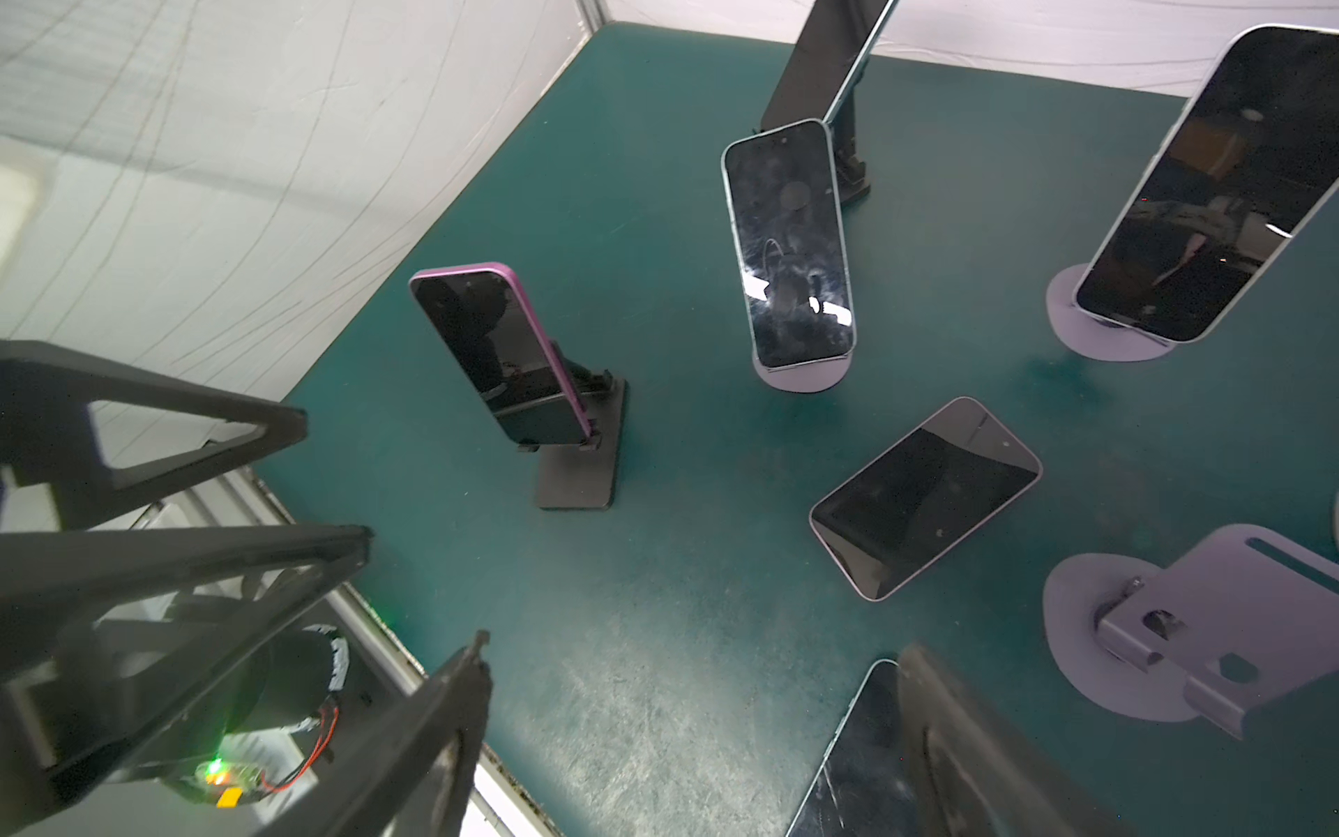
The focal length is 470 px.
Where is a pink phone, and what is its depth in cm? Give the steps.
Pixel: (499, 354)
Edge pixels: (452, 267), (570, 444)
Size in pixels = √((570 - 452)² + (444 - 267)²) = 213 px
Actual size ≈ 14.9 cm
Distance = focal length · actual size / size in pixels = 470 · 14.9 / 213 = 32.9 cm
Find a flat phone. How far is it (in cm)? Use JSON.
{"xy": [855, 761], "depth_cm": 27.6}
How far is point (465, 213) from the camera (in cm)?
59.2
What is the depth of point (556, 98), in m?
0.651
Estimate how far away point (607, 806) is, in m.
0.301
